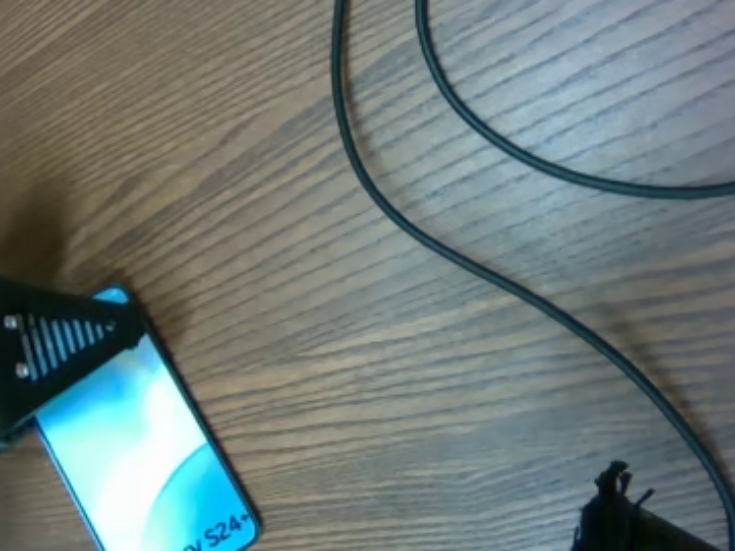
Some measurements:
I want to know how far the spot at (326,415) is from the spot at (39,212). (Unit: inches)
=> 8.3
Quick one: depth of the spot at (326,415)? (Unit: inches)
=> 12.9
I want to know how far the spot at (650,196) is from the camera. (Unit: inches)
=> 11.0
How much is the distance from the spot at (330,519) to the spot at (499,511)? (Unit: inches)
=> 3.3
